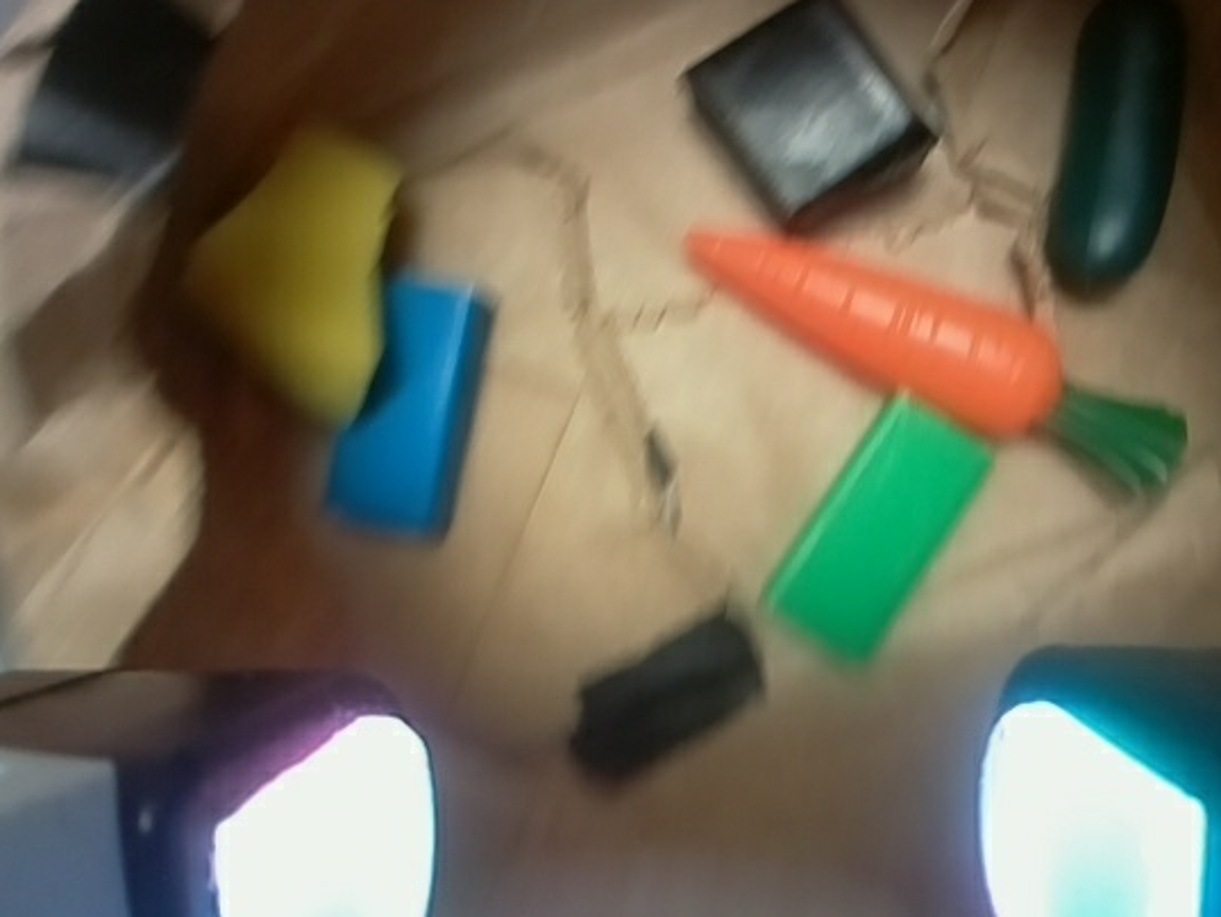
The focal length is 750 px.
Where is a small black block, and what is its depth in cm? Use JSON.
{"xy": [666, 693], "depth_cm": 19.9}
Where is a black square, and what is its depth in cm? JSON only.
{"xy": [809, 98], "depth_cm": 18.1}
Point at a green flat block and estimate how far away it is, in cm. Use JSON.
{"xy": [881, 529], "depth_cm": 18.8}
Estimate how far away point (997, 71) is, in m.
0.193
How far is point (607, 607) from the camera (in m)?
0.203
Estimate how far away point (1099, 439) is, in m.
0.184
